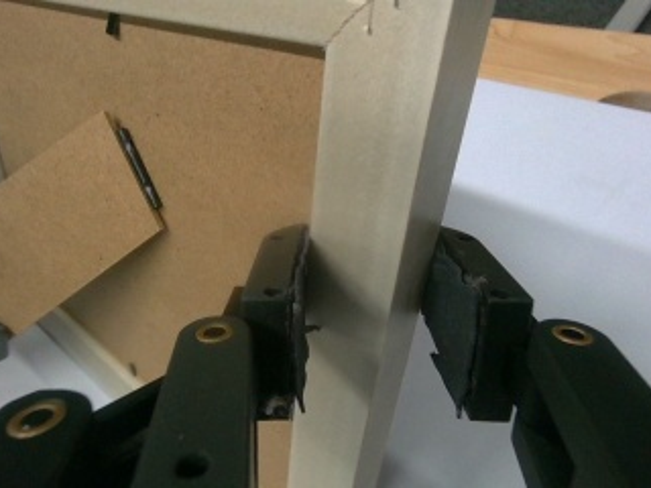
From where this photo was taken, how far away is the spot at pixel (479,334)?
The range from the camera to the spot at pixel (479,334) is 7.6 centimetres.
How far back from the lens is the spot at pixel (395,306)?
The distance from the camera to the spot at pixel (395,306) is 8.9 centimetres.
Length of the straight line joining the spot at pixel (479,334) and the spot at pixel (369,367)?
The spot at pixel (479,334) and the spot at pixel (369,367) are 2.7 centimetres apart.
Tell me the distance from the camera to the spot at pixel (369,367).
The estimated depth of the spot at pixel (369,367) from the camera is 9.3 centimetres.
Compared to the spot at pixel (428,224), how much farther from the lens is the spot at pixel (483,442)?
The additional distance from the camera to the spot at pixel (483,442), beyond the spot at pixel (428,224), is 8.9 centimetres.
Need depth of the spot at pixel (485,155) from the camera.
By my estimate, the spot at pixel (485,155) is 26.3 centimetres from the camera.
